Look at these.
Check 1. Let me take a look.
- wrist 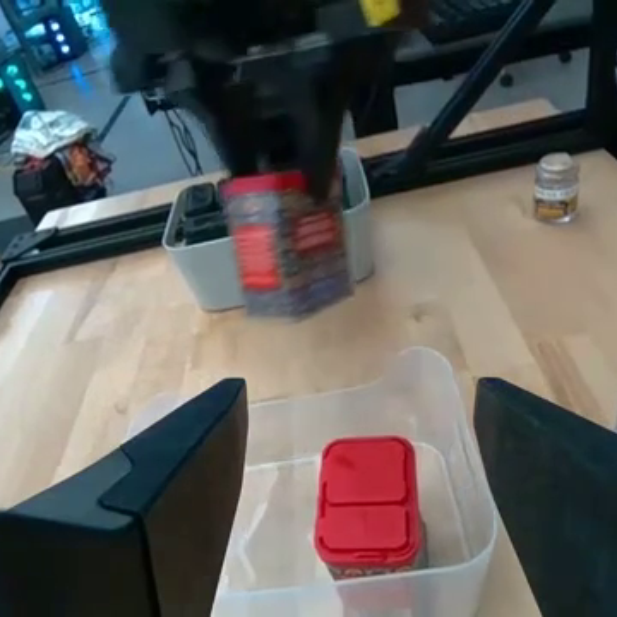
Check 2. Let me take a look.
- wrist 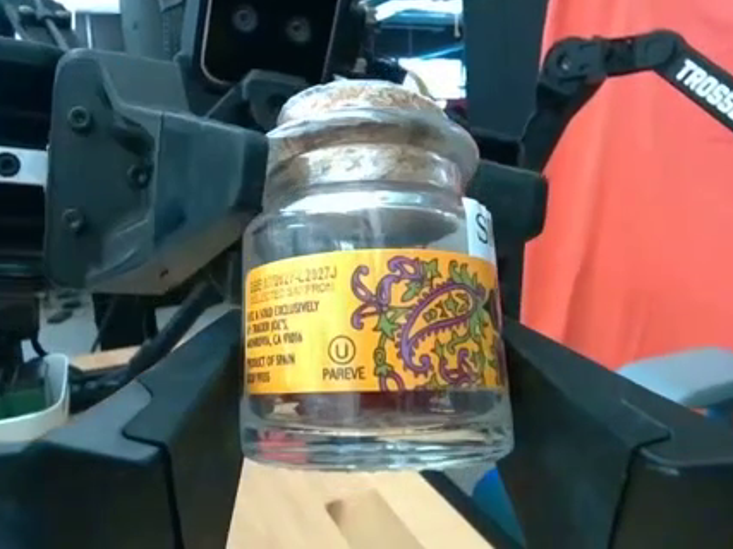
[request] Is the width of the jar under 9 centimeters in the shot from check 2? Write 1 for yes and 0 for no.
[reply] 1
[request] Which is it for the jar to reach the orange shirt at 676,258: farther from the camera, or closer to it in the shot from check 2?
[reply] farther
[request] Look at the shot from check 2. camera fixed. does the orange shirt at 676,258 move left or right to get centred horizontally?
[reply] left
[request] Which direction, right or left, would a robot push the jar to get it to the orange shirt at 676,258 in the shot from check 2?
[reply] right
